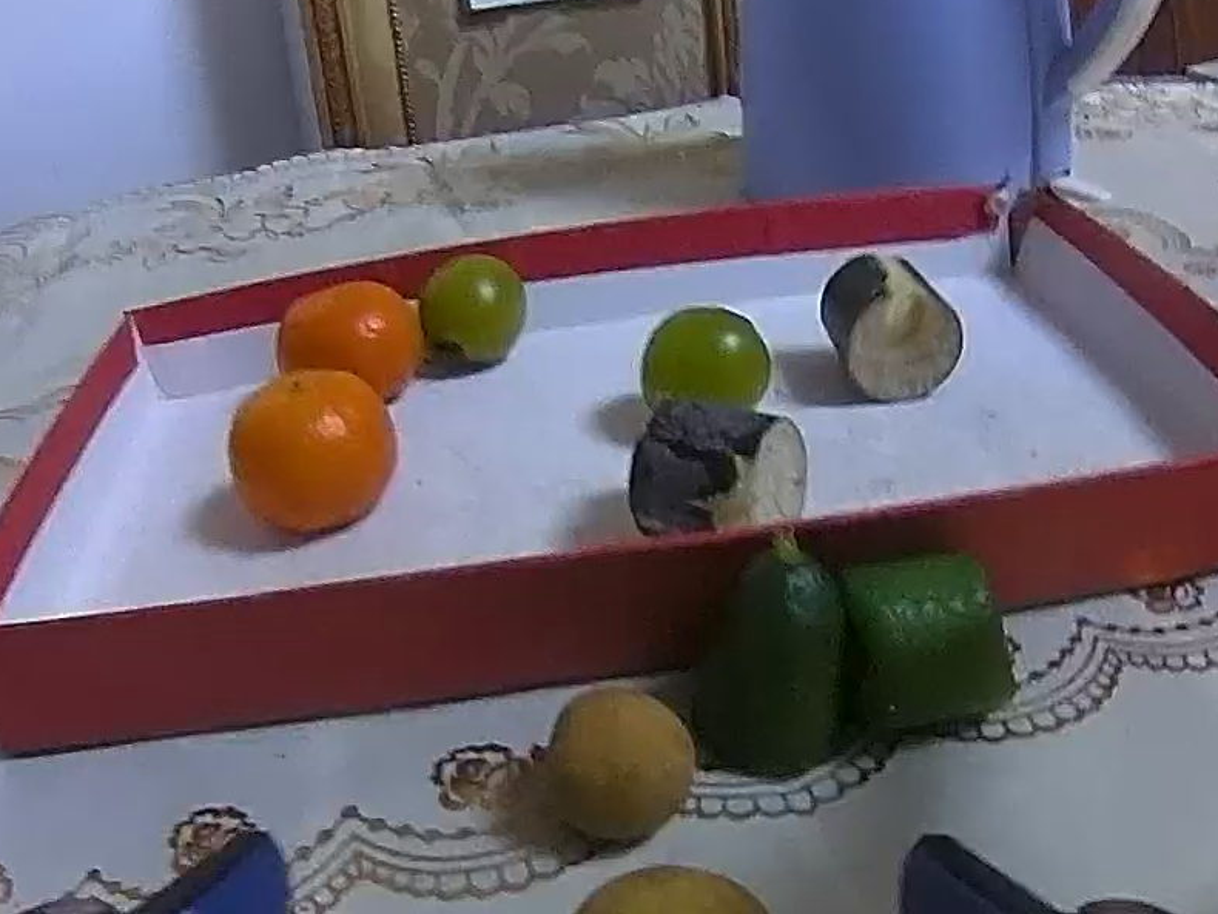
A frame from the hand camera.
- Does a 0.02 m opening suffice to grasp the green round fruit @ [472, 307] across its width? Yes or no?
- No
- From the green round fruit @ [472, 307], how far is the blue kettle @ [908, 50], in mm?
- 212 mm
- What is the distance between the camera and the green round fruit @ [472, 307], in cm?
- 34.7 cm
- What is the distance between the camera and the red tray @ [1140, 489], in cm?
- 22.0 cm
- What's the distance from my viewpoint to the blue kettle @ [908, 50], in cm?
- 40.8 cm
